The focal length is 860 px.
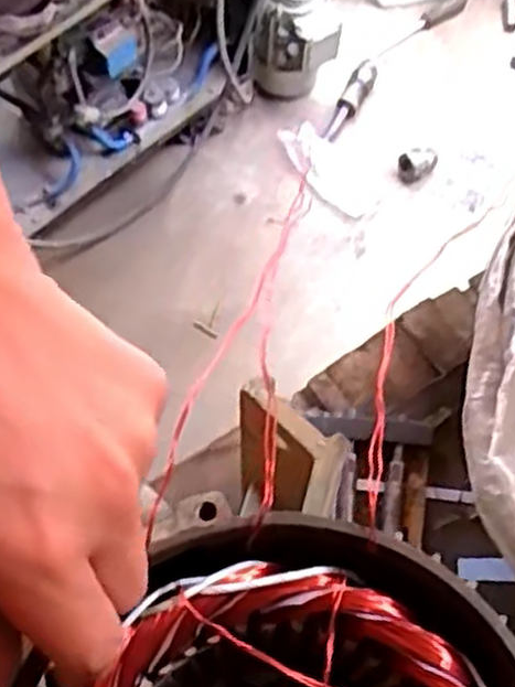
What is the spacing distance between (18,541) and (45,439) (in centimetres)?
2.7

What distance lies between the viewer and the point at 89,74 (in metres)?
1.507

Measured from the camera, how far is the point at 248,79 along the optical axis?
5.600 ft

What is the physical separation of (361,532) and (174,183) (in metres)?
1.487

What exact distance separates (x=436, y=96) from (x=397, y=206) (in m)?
0.269

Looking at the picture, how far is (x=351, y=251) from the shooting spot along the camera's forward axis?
163.9 cm

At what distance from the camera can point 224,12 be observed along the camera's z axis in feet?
5.562

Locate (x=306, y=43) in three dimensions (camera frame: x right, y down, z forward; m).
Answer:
(0.087, -0.502, 1.649)

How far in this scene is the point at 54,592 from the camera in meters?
0.211

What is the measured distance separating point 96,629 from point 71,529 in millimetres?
34

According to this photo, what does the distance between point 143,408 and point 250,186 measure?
4.860 ft

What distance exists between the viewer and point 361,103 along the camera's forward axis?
1.783 meters

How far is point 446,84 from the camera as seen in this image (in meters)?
1.821

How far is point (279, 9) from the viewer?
5.399 ft

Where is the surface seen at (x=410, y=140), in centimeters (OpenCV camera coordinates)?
(28.9, -36.0, 172.3)

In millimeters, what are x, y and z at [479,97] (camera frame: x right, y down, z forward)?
(432, -456, 1802)

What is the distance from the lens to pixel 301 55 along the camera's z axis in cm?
167.4
